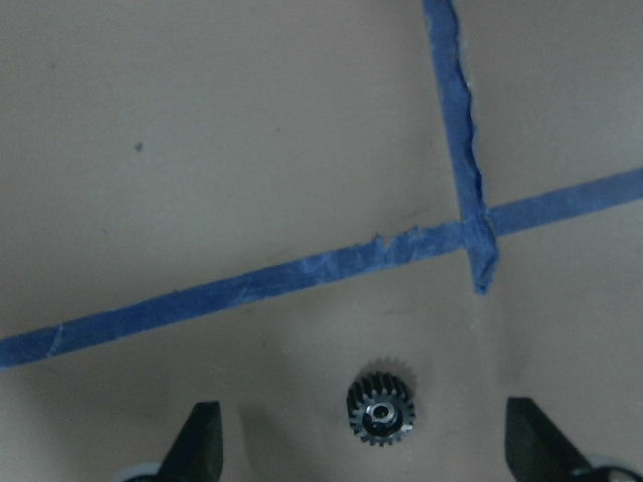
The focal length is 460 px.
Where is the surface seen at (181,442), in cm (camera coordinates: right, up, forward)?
(-3.7, -5.2, 12.0)

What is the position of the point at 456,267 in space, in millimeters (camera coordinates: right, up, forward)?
(42, -9, 149)

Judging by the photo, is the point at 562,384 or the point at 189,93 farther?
the point at 562,384

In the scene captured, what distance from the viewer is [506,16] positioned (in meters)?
0.13

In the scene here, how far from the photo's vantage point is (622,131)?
5.56 inches

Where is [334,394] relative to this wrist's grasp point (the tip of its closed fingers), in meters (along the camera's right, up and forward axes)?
(-0.009, 0.006, -0.003)

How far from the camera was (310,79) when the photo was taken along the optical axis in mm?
132

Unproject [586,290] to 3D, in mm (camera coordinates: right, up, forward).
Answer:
(86, -17, 154)

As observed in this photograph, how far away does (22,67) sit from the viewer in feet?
0.42

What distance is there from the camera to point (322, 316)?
0.15 meters

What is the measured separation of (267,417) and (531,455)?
0.271ft

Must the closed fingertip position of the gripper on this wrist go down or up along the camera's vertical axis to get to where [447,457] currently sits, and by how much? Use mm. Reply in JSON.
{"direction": "down", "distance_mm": 20}

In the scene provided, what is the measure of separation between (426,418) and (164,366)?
91 mm

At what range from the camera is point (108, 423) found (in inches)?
6.15

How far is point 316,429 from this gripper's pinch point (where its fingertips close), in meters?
0.02

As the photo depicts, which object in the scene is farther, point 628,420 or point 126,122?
point 628,420

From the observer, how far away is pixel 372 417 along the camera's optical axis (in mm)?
153

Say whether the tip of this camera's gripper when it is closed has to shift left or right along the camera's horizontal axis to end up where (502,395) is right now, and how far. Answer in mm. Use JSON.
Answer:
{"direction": "right", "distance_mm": 50}

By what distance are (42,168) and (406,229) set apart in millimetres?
109

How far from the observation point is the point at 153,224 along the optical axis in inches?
5.52

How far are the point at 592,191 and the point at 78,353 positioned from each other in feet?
0.56

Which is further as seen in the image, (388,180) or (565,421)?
(565,421)

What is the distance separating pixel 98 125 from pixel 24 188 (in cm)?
3.0

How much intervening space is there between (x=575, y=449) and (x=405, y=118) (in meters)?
0.10

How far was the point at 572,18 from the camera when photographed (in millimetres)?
132
